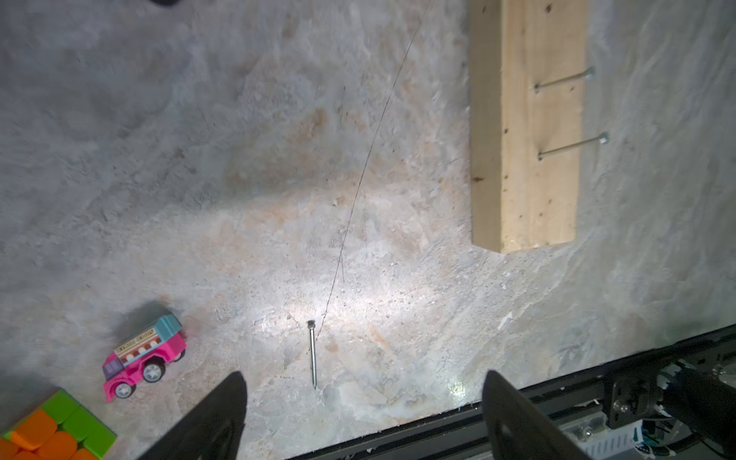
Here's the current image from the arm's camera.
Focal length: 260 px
camera range to the spot at pixel (113, 404) (centimeters): 20.1
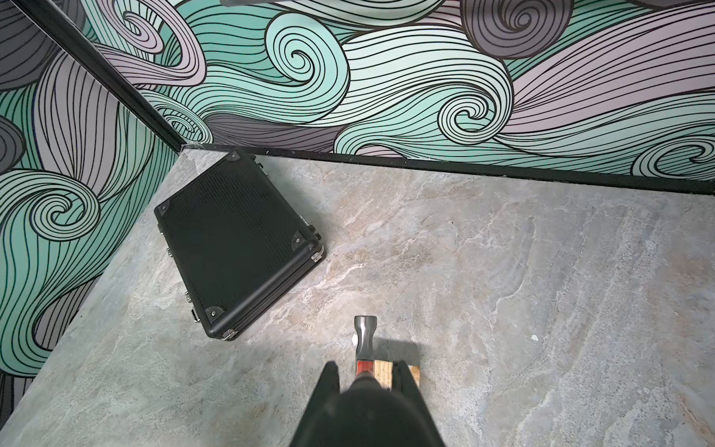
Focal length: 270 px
camera range to the spot at pixel (393, 138) (centimeters): 54.0
